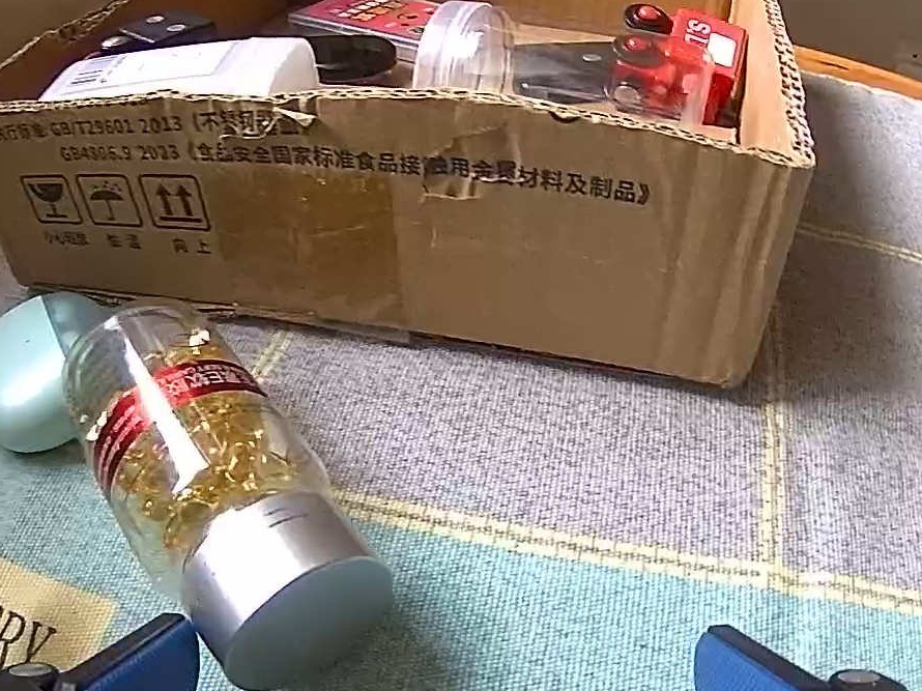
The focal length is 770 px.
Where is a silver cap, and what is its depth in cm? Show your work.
Pixel: (284, 586)
Edges: (202, 638), (358, 535)
Size in pixels = √((358 - 202)² + (638 - 535)²) = 187 px
Actual size ≈ 3.5 cm
Distance = focal length · actual size / size in pixels = 770 · 3.5 / 187 = 14.4 cm
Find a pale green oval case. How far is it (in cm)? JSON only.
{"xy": [22, 375], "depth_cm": 19.4}
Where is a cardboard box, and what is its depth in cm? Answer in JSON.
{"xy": [391, 224], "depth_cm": 18.9}
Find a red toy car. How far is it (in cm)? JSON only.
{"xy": [679, 59], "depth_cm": 25.6}
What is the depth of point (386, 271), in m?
0.202
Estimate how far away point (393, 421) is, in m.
0.208
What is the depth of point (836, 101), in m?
0.330
